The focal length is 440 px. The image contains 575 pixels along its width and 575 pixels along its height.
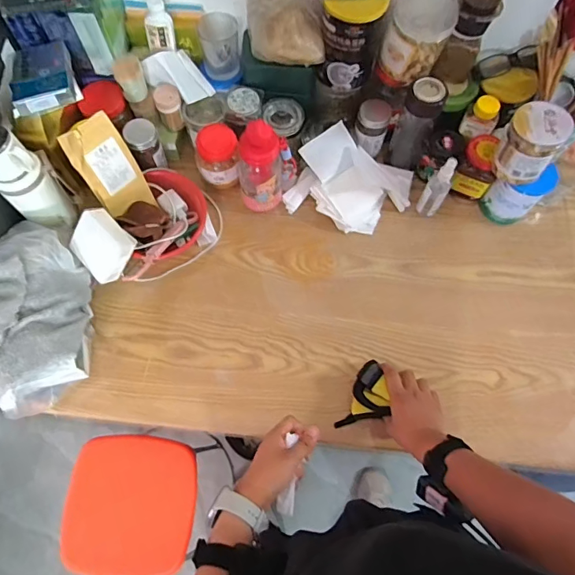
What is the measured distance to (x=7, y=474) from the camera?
1304mm

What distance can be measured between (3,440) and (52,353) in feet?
3.193

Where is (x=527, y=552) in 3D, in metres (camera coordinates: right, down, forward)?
(0.218, 0.243, 0.406)

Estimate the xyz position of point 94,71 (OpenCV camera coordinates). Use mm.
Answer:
(-347, -386, 767)

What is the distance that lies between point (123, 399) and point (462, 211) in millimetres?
725

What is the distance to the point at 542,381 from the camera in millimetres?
748

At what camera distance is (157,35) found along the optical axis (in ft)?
2.472

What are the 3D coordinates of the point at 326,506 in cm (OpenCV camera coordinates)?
(11.5, 67.3, 133.6)

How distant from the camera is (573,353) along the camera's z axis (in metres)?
0.781

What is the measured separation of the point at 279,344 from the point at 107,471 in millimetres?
527

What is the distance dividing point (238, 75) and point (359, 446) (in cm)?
69.9

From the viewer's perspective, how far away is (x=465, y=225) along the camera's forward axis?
33.96 inches

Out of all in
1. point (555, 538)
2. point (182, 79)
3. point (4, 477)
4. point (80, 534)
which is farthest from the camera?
point (4, 477)

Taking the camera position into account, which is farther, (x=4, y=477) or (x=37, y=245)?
(x=4, y=477)

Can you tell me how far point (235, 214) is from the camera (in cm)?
85.1

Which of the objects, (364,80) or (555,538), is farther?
(364,80)

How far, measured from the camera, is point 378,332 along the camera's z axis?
0.777m

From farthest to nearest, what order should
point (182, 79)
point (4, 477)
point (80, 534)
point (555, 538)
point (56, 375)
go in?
point (4, 477), point (80, 534), point (182, 79), point (56, 375), point (555, 538)

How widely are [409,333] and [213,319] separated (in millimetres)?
348

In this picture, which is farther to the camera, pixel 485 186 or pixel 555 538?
pixel 485 186

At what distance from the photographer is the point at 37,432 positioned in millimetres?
1352

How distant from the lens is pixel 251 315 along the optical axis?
0.778 metres

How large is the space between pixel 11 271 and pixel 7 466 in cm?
98.2
